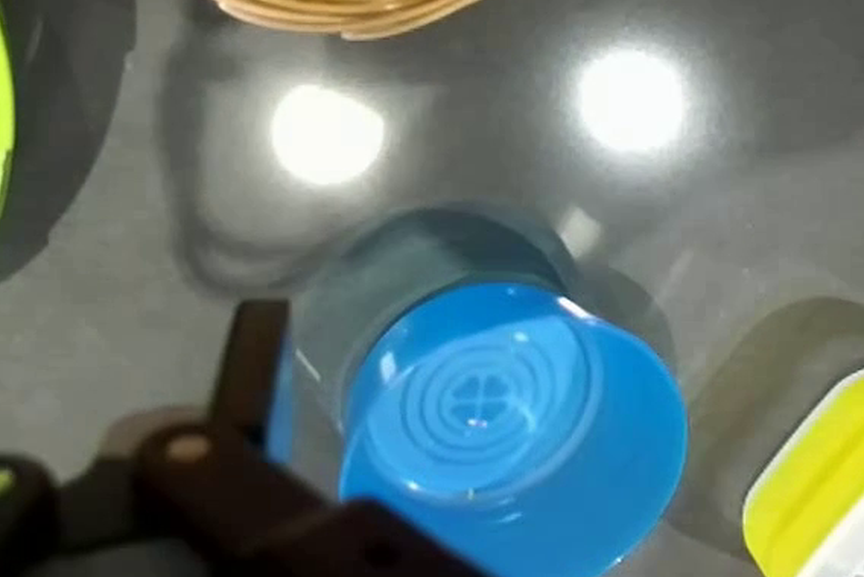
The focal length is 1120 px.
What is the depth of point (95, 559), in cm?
11.0
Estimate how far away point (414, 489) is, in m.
0.414
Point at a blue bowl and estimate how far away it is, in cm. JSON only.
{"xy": [514, 411], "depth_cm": 41.3}
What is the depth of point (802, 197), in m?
0.404
